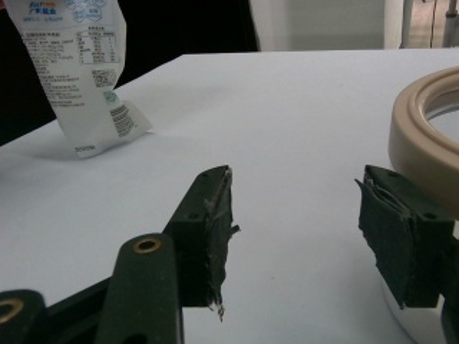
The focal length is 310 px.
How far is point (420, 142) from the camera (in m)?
0.09
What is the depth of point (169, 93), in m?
0.42
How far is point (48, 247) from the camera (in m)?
0.21
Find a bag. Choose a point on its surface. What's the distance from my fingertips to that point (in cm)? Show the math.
Where the fingertips would meet: at (295, 189), depth ≈ 11.2 cm
Bag: at (75, 65), depth ≈ 26.6 cm
Ahead = object depth − fingertip depth = 26.6 − 11.2 = 15.4 cm
Right of the fingertips ≈ -17.7 cm
Down from the fingertips ≈ -9.8 cm
Total distance = √(ahead² + right² + down²) = √(15.4² + (-17.7)² + (-9.8)²) = 25.4 cm
